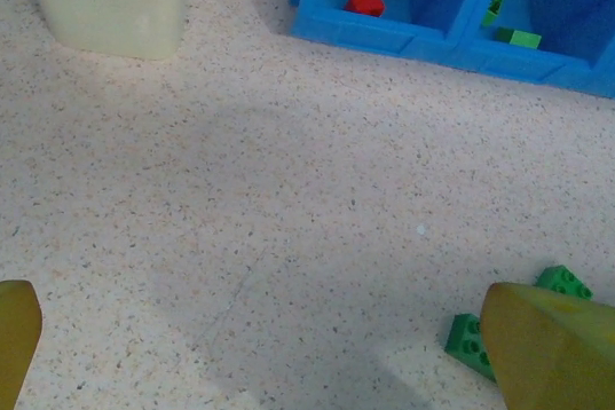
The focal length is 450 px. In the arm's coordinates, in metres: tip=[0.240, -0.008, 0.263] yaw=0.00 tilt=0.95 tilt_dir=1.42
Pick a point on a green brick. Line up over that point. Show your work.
Green brick: at (558, 280)
Spot straight below the gripper: (187, 347)
Gap right in the image ≈ 0.301 m
Gap up in the image ≈ 0.053 m
Image right, in the arm's axes = (cos(yaw), sin(yaw)) = (cos(0.00), sin(0.00)) = (1.000, 0.000)
Image up, in the arm's axes = (-sin(yaw), cos(yaw)) = (0.000, 1.000)
Move = gap right · image right + gap up · image up = 0.301 · (1.000, 0.000) + 0.053 · (0.000, 1.000) = (0.301, 0.053) m
New position = tip + move = (0.240, -0.008) + (0.301, 0.053) = (0.541, 0.045) m
Length of the move = √(0.301² + 0.053²) = 0.306 m
Lined up before moving (within 0.02 m)? 0.306 ≥ 0.02, so no
